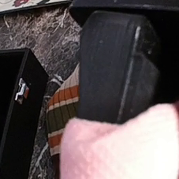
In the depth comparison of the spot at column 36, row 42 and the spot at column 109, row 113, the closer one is the spot at column 109, row 113.
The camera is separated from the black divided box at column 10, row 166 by 0.317m.
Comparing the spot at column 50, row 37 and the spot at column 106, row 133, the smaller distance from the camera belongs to the spot at column 106, row 133.
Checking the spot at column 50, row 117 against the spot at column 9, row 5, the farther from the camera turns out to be the spot at column 9, row 5.
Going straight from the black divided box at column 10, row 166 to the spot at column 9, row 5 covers 0.345m.
